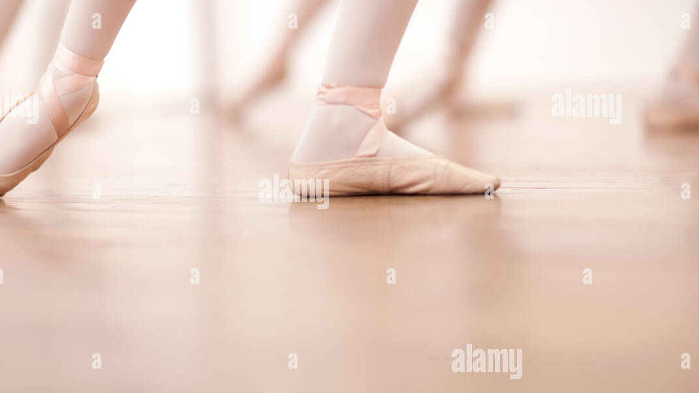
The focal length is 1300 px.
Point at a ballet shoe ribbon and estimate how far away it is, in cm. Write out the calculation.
Position in the image: (66, 84)
Edge pixels: (52, 123), (78, 54)
Apparent size = √((78 - 52)² + (123 - 54)²) = 74 px
Physical size ≈ 7.5 cm
Depth = focal length · physical size / apparent size = 1300 · 7.5 / 74 = 131.8 cm
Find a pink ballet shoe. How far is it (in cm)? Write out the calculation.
Position in the image: (381, 167)
Edge pixels: (290, 162), (497, 187)
Apparent size = √((497 - 290)² + (187 - 162)²) = 209 px
Physical size ≈ 21.1 cm
Depth = focal length · physical size / apparent size = 1300 · 21.1 / 209 = 131.2 cm
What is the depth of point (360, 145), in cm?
130.9
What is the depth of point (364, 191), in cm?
132.3
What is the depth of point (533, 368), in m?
0.814
